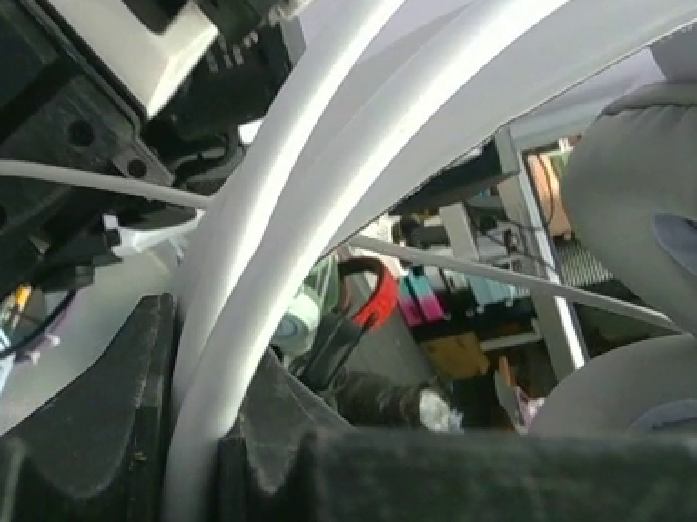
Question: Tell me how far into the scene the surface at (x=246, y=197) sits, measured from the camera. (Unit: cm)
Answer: ~10.0 centimetres

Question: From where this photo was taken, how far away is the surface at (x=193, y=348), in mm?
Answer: ~104 millimetres

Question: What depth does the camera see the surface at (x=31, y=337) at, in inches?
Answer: ~25.5 inches

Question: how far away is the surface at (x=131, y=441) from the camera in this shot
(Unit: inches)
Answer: ~2.9 inches

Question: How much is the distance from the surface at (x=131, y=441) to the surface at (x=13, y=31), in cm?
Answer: ~15.1 centimetres

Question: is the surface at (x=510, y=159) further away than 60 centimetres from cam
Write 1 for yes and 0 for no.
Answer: 0

